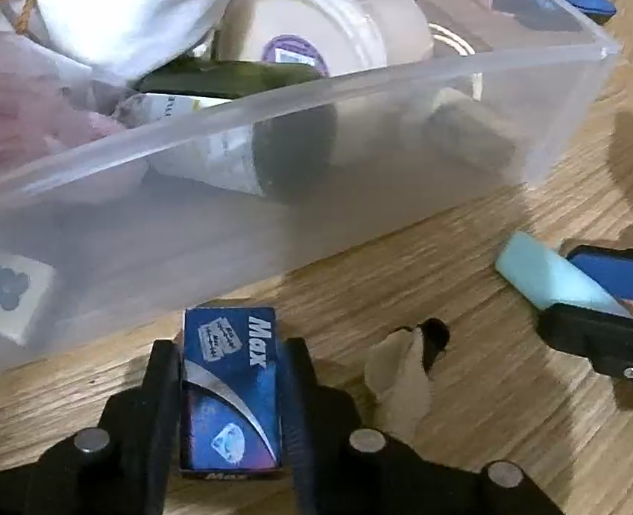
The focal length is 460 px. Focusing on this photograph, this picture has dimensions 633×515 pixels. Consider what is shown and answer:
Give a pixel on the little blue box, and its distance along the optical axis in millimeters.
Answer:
(230, 391), 115 millimeters

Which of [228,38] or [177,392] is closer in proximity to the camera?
[177,392]

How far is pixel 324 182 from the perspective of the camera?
0.367 feet

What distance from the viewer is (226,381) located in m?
0.116

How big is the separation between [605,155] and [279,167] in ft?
0.715

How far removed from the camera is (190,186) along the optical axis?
0.088 metres

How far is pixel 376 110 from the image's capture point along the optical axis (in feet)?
0.315

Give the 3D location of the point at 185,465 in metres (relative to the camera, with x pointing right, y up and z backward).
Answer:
(-0.031, -0.053, -0.104)

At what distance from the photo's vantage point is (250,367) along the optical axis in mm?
120

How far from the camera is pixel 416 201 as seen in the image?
15.2cm

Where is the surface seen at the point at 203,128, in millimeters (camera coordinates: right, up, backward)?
(-19, 23, -76)

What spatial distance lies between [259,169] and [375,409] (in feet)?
0.234

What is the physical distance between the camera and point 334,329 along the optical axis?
14.1 cm

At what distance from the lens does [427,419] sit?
129 millimetres

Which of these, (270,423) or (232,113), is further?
(270,423)

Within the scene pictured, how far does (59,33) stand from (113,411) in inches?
4.53

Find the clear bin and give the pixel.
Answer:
[307, 219]

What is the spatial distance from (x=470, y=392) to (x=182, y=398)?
87 millimetres

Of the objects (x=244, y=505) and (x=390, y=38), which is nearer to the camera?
(x=244, y=505)
